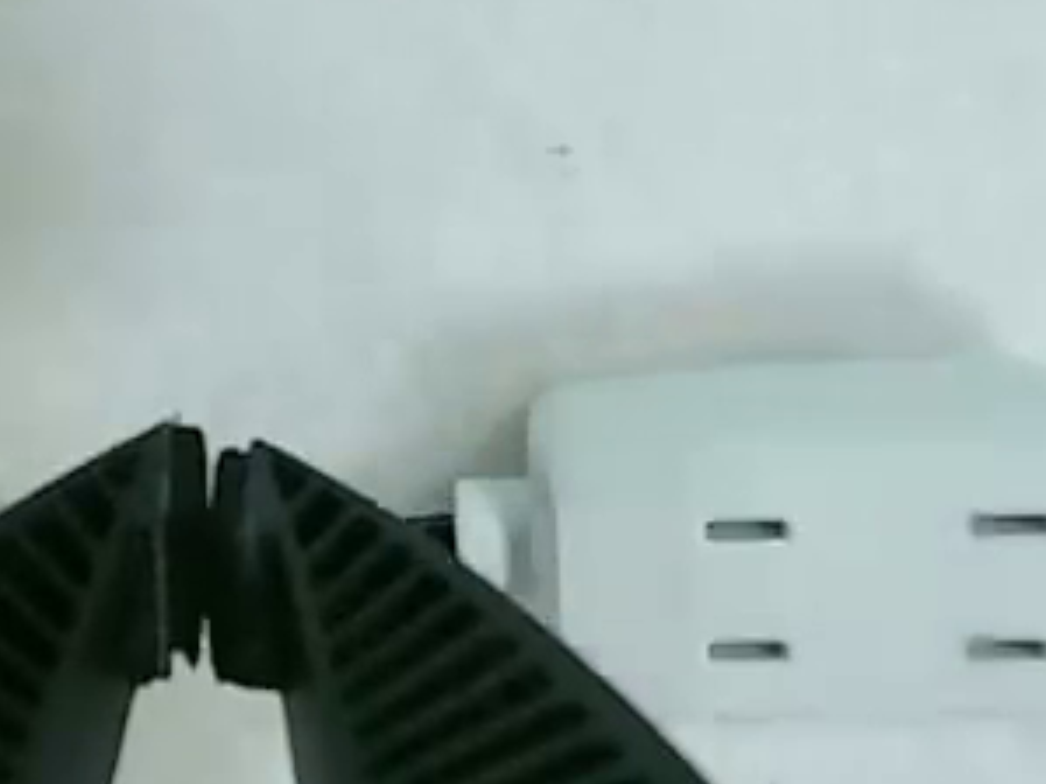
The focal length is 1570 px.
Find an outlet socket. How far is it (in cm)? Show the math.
Location: (809, 547)
Edge pixels: (778, 363), (782, 720)
Apparent size = √((782 − 778)² + (720 − 363)²) = 357 px
Physical size ≈ 3.4 cm
Distance = focal length × physical size / apparent size = 1570 × 3.4 / 357 = 15.0 cm
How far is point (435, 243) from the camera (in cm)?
15.4
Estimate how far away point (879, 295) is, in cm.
15.4
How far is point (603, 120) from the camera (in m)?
0.150
